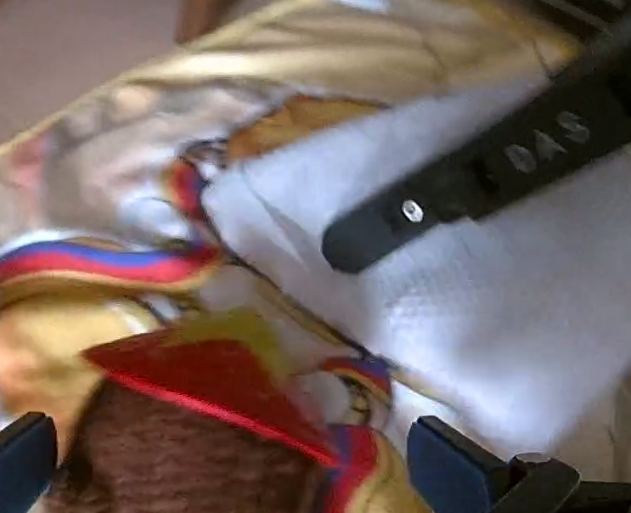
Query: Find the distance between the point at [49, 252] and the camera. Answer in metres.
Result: Approx. 0.24 metres.
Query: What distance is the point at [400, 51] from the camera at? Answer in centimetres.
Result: Approx. 38 centimetres.
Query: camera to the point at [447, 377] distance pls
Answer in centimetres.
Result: Approx. 21 centimetres.
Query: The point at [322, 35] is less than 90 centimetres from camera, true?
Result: Yes.
